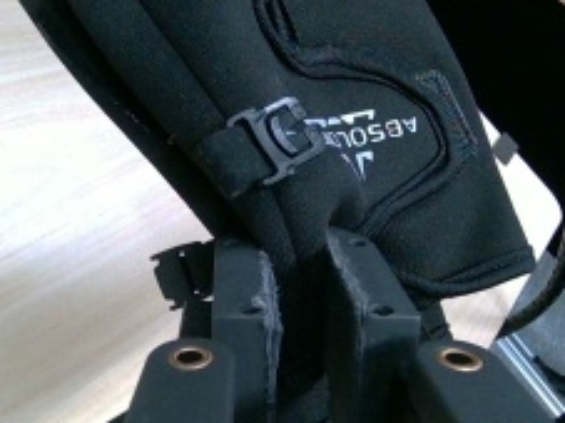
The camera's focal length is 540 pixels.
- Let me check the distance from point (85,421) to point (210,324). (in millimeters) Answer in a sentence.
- The vector from point (85,421) to point (210,324) has a length of 156 mm.
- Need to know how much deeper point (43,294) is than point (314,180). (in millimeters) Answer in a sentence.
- The range offset of point (43,294) beyond point (314,180) is 118 mm.
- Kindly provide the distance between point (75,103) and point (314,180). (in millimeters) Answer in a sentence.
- Point (75,103) and point (314,180) are 220 mm apart.
